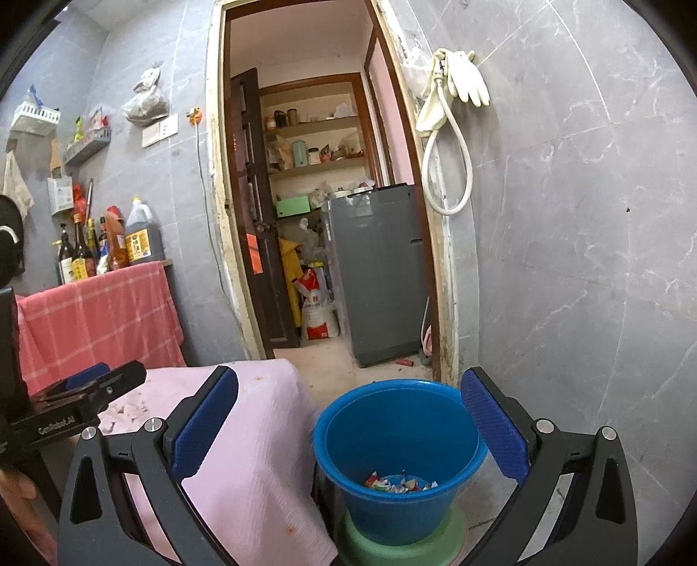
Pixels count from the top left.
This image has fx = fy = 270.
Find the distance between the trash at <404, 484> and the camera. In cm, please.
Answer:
47.1
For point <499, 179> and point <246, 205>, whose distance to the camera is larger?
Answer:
point <246, 205>
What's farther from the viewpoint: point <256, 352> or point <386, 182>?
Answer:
point <386, 182>
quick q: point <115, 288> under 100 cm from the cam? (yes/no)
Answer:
yes
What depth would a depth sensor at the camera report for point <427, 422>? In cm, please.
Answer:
45.8
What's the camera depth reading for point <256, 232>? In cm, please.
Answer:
156.2
